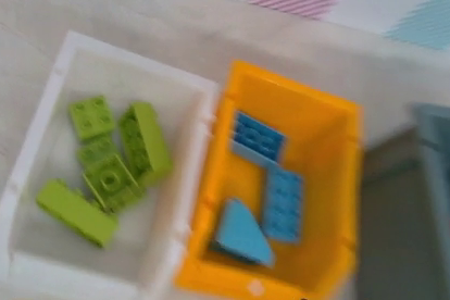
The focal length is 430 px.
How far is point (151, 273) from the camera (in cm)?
30.6
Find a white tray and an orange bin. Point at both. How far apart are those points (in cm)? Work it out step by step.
White tray: at (76, 275), depth ~ 29.3 cm
Orange bin: at (260, 286), depth ~ 32.6 cm
Difference across the image ~ 13.5 cm
Depth difference = 32.6 - 29.3 = 3.3 cm
Total distance = sqrt(difference across the image**2 + depth difference**2) = sqrt(13.5**2 + 3.3**2) = 13.9 cm
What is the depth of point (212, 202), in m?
0.300
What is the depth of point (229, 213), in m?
0.348
